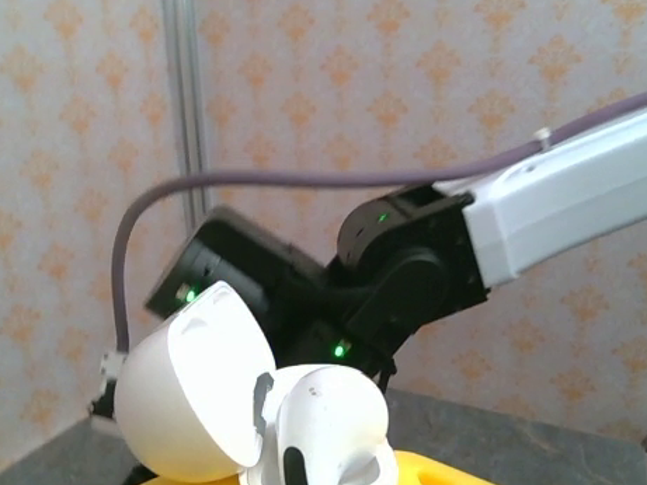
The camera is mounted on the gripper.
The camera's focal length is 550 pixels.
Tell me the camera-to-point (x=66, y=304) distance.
~75.7 centimeters

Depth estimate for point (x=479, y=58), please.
~72.0 centimeters

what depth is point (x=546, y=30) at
~68.0 centimeters

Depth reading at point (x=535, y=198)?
~28.2 centimeters

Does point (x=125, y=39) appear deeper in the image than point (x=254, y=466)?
yes

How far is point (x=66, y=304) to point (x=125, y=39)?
~39.0 centimeters

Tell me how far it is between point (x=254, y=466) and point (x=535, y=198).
~24.7 centimeters

